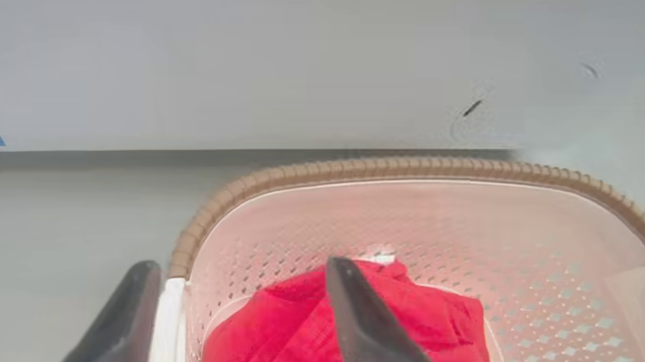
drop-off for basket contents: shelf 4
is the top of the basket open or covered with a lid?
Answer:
The basket is open at the top.
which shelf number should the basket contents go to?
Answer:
Shelf 4
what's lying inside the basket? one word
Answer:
Cloth
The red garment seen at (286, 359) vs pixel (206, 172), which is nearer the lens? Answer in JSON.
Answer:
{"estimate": "red garment seen at (286, 359)"}
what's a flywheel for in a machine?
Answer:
It stores rotational energy to help keep the machine's speed steady.
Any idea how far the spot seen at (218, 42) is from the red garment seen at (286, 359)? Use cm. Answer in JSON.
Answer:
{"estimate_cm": 20.1}
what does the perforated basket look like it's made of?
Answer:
It looks like it's made of plastic.
